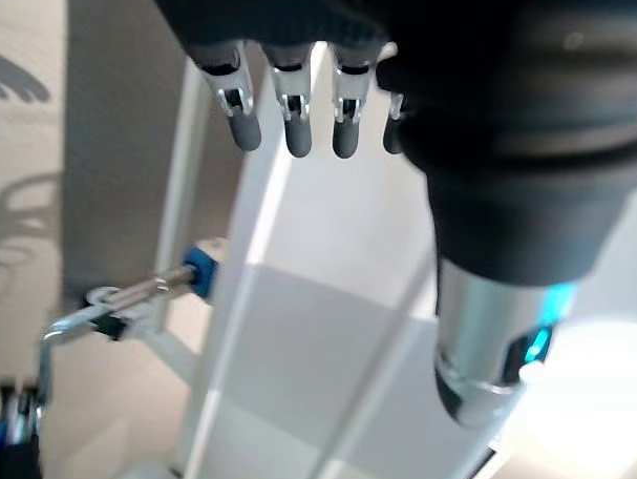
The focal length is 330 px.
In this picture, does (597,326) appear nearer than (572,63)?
No

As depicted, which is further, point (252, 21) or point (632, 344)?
point (632, 344)

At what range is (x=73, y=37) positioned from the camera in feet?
1.90

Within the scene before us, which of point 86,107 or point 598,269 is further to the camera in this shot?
point 86,107

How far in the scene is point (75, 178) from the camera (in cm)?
66.9

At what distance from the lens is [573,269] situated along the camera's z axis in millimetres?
58

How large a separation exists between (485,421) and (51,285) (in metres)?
0.89

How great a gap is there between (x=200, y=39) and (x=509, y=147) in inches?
3.01

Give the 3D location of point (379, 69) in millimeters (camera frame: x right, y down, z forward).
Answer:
(12, -32, 65)

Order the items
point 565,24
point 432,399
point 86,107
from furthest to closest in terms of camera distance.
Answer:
point 86,107 → point 432,399 → point 565,24

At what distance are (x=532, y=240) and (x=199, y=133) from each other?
2.184ft

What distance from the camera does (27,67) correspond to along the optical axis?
54.5 centimetres

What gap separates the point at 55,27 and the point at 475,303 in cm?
74.7

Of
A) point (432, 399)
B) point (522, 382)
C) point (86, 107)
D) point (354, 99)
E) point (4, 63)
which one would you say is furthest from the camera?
point (86, 107)

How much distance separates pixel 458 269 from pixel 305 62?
0.12 metres

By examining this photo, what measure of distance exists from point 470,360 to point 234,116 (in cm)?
13.5

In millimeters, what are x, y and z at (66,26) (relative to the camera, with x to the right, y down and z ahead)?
(-404, -341, 565)

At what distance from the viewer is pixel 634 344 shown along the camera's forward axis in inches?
7.06

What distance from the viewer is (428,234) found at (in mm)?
209

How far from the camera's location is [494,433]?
206mm

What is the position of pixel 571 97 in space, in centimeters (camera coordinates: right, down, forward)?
(3.4, -1.9, 4.4)

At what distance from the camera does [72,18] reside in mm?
567

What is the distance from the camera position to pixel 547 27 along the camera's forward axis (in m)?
0.04
